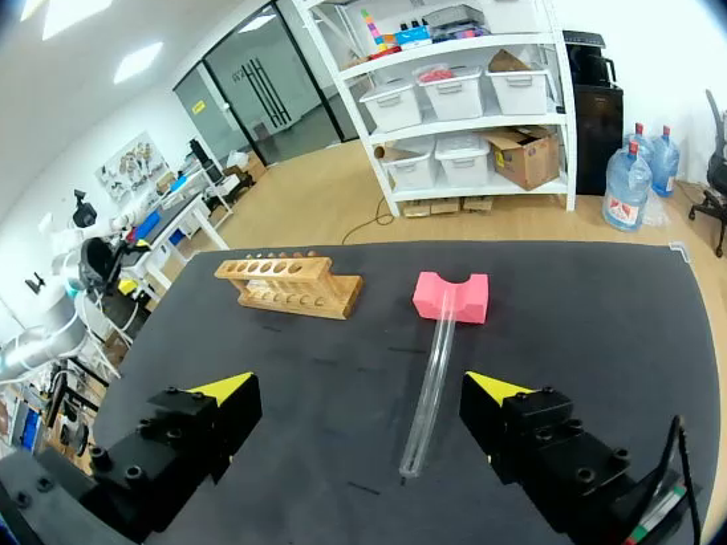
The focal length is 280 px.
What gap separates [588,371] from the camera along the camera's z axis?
203mm

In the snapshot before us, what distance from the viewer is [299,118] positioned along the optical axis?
11.315 feet

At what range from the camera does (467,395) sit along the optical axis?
0.095 m

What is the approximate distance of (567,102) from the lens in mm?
868

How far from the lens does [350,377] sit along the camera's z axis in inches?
12.36

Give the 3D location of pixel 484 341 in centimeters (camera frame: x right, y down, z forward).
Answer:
(13.2, 7.5, 27.9)

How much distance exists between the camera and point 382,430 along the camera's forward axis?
0.839ft

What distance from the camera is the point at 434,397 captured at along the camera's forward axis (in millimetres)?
250

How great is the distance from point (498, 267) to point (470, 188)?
4.311 feet

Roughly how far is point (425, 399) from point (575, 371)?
0.527 ft

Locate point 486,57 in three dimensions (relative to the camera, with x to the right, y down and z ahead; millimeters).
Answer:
(706, -1268, 1164)

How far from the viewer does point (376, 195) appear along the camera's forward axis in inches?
85.43

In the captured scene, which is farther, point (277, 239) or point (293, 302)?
point (277, 239)

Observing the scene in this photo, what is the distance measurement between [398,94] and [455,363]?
4.466ft

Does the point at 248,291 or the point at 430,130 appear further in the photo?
the point at 430,130

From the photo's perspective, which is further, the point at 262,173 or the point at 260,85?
the point at 262,173

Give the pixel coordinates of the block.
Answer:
(453,297)

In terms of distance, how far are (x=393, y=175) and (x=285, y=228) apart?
116.5 cm

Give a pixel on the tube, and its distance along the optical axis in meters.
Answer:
[430, 395], 0.253 meters
